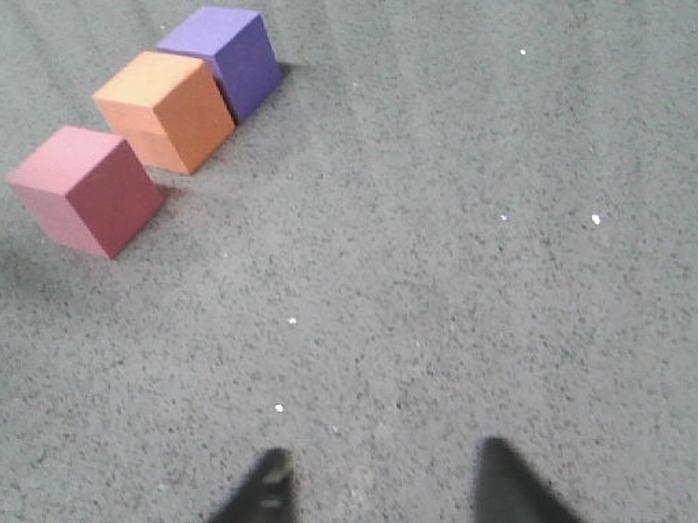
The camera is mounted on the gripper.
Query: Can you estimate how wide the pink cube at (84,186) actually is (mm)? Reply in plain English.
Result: A grasp on the pink cube at (84,186) requires a jaw opening of about 85 mm.
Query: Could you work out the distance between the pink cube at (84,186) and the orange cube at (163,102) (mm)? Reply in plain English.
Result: The vector from the pink cube at (84,186) to the orange cube at (163,102) has a length of 85 mm.
